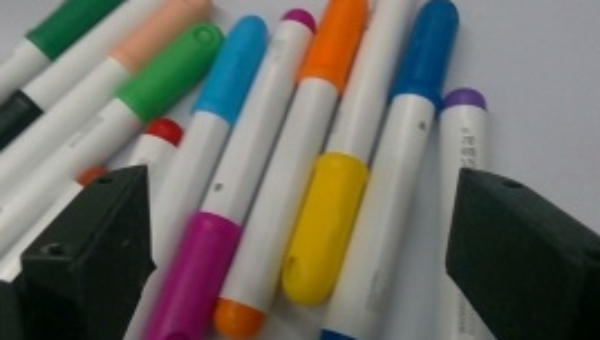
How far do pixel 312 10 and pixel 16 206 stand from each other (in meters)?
0.14

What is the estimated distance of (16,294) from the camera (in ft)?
0.20

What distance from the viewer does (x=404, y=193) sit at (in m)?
0.16

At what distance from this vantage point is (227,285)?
145mm

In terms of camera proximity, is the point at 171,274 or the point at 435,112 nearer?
the point at 171,274

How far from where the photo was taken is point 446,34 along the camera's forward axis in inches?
7.04

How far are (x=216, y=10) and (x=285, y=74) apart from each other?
5.5 cm

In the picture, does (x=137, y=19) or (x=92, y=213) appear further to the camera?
(x=137, y=19)

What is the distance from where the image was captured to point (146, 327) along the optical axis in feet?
0.47

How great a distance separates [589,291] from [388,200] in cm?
8.7

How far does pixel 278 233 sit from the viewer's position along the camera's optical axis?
15.1 cm

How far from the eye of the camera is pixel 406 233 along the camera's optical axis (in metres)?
0.16

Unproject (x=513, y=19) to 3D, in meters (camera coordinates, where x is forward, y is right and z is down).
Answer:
(0.196, 0.082, -0.059)

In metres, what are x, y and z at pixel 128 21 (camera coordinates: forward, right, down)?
(0.190, -0.069, -0.060)

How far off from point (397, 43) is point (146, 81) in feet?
0.31

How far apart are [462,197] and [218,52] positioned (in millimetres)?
116

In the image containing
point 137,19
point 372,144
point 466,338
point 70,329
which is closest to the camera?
point 70,329

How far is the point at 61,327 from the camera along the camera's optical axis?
0.07 meters

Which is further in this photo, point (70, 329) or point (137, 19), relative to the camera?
point (137, 19)

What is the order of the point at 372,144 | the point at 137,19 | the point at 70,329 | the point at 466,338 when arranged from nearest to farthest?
1. the point at 70,329
2. the point at 466,338
3. the point at 372,144
4. the point at 137,19

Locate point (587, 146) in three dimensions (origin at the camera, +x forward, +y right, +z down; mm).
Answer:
(173, 96, -8)

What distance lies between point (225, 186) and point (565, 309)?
0.348 ft

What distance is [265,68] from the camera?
0.576ft
